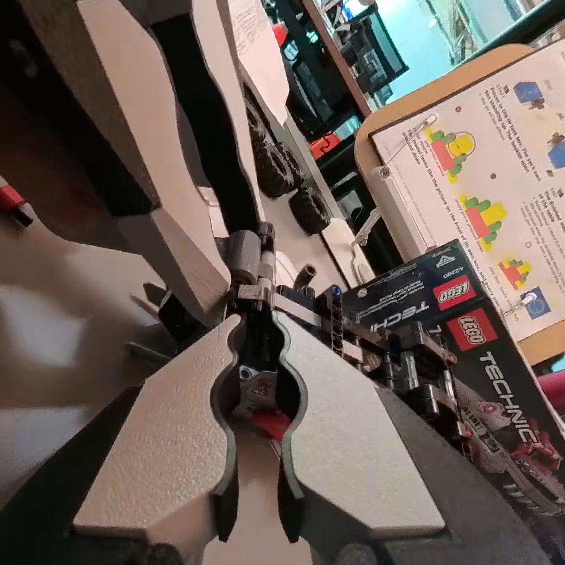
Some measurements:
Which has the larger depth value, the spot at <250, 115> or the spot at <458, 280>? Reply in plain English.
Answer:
The spot at <250, 115> is deeper.
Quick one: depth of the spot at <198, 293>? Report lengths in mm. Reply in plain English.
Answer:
128mm.
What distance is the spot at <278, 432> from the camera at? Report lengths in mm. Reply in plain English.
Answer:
Close to 198mm.
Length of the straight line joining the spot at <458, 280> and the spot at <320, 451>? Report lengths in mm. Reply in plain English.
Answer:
Best guess: 325mm.
